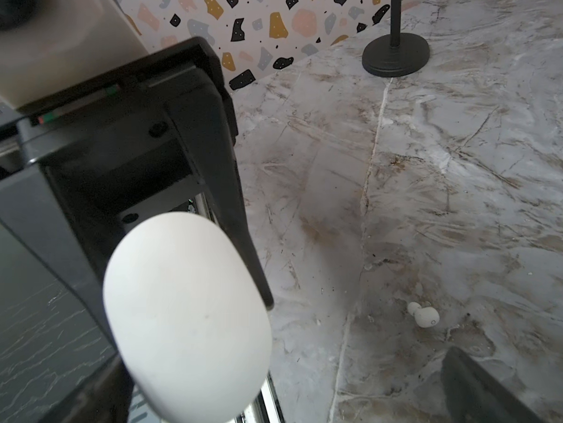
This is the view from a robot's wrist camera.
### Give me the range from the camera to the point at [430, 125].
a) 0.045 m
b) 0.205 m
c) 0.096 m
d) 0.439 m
d

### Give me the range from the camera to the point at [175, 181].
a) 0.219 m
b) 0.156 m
b

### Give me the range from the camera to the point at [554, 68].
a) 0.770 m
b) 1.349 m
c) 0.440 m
c

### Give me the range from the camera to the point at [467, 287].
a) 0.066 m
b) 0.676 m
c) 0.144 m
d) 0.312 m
d

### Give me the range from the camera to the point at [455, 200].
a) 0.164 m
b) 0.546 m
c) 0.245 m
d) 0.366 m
d

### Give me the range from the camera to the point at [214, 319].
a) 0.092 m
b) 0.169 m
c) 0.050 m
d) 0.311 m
a

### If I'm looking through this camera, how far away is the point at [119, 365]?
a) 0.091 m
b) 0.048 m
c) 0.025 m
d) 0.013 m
a

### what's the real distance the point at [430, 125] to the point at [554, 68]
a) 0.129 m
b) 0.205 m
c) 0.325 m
b

